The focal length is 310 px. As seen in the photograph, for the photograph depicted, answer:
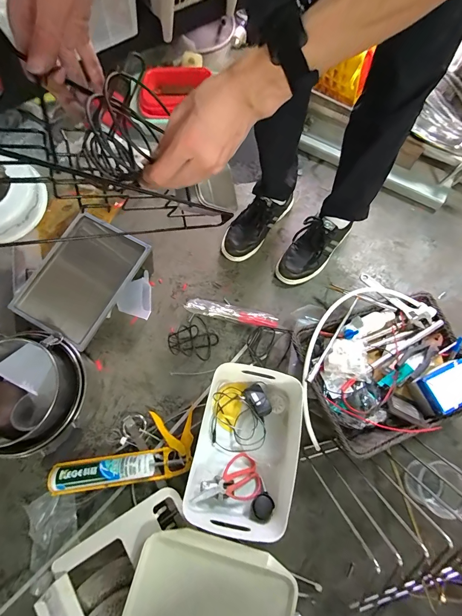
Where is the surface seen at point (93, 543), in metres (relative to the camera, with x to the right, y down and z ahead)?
(-0.271, 0.465, 0.617)

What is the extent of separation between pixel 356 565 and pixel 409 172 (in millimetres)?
1027

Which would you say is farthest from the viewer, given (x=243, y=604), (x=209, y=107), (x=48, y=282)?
(x=48, y=282)

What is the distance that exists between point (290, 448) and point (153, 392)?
0.350m

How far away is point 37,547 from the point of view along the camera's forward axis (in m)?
0.648

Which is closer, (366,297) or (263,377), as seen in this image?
(263,377)

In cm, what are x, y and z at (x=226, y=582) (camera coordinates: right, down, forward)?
(-0.9, 52.8, 60.2)

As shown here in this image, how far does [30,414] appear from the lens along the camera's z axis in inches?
25.12

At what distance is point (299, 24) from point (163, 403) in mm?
725

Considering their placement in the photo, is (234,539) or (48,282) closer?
(234,539)

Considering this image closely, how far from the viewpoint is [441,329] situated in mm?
757

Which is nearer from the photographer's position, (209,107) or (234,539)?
(209,107)

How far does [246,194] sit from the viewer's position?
0.950 meters

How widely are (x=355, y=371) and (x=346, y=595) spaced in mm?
453

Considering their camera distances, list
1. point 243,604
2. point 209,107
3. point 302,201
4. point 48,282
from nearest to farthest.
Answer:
1. point 209,107
2. point 243,604
3. point 48,282
4. point 302,201

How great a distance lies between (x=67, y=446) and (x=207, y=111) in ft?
1.944

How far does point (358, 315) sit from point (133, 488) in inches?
25.62

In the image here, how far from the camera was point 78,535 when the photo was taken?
2.174ft

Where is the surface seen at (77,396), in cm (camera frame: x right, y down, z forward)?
(-31.0, 17.9, 63.1)

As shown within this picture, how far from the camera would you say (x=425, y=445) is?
70.8cm

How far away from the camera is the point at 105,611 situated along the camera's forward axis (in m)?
0.603

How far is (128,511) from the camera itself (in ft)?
2.098

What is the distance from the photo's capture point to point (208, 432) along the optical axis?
716 millimetres
